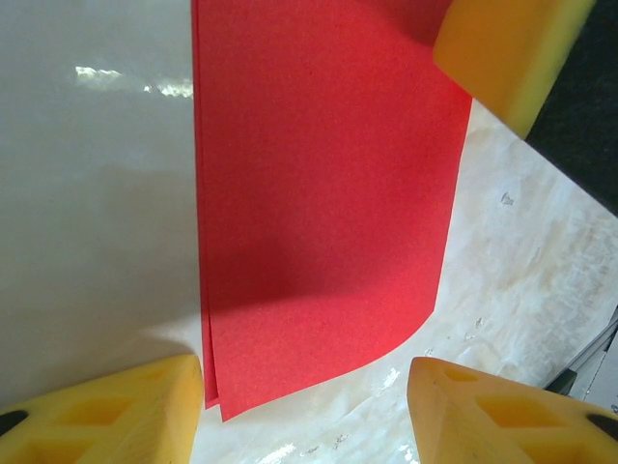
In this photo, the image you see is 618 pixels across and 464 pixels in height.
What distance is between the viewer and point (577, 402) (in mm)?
68

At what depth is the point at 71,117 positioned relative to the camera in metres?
0.06

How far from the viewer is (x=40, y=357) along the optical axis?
7.0 cm

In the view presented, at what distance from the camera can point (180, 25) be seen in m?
0.07

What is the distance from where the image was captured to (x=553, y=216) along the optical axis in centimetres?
21.8

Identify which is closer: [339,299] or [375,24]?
[375,24]

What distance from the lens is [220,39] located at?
0.07 m

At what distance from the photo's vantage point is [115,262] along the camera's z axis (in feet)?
0.24

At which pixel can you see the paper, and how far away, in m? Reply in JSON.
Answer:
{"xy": [319, 194], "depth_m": 0.098}

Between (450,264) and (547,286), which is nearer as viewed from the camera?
(450,264)

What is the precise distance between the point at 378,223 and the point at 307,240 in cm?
2.7

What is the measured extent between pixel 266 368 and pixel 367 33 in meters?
0.09

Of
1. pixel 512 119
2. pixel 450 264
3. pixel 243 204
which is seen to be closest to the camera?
pixel 512 119

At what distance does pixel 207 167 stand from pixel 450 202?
97mm

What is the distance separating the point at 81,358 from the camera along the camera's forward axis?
7.5 centimetres

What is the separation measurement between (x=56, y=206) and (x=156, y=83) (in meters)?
0.03

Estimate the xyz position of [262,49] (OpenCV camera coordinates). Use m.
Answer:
(-0.008, -0.037, 0.075)

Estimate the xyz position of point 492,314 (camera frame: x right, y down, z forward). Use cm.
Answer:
(10.7, 4.5, 21.3)
